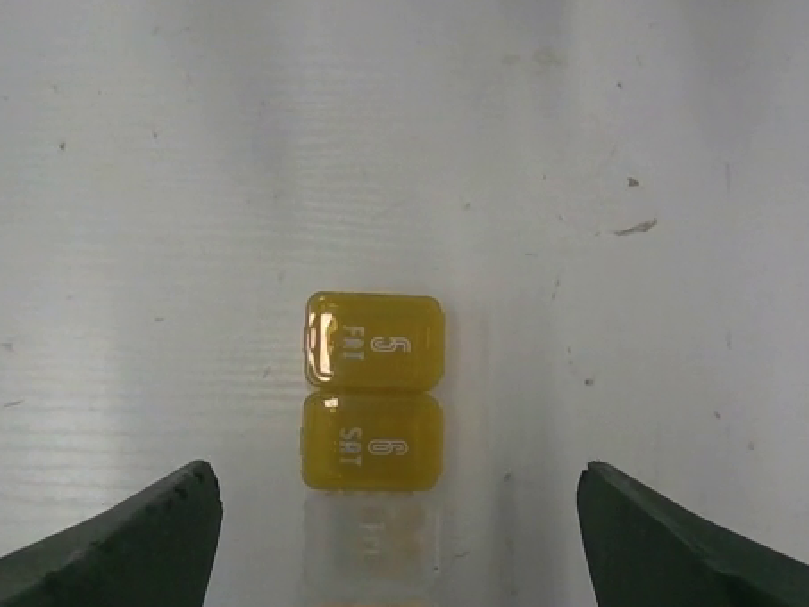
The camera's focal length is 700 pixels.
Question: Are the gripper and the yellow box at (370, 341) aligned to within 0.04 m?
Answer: yes

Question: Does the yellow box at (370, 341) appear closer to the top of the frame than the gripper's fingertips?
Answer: Yes.

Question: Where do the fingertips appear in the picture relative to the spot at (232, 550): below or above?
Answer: In the picture, the fingertips are above the spot at (232, 550).

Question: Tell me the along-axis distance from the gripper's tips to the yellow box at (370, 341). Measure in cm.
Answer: About 6.0 cm along the axis.

